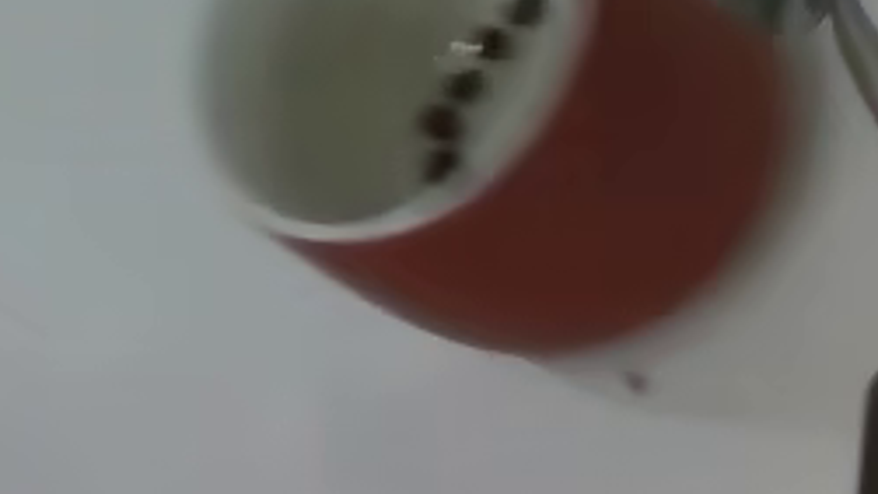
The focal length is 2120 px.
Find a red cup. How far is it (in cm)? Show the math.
Pixel: (473, 96)
Endpoints: (200, 85), (781, 75)
Size in the image = sqrt((781 - 200)**2 + (85 - 75)**2) = 581 px
Real size ~ 10.7 cm
Depth = focal length * real size / size in the image = 2120 * 10.7 / 581 = 39.0 cm
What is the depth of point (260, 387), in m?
0.46
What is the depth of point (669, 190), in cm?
36.2
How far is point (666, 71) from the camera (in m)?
0.35
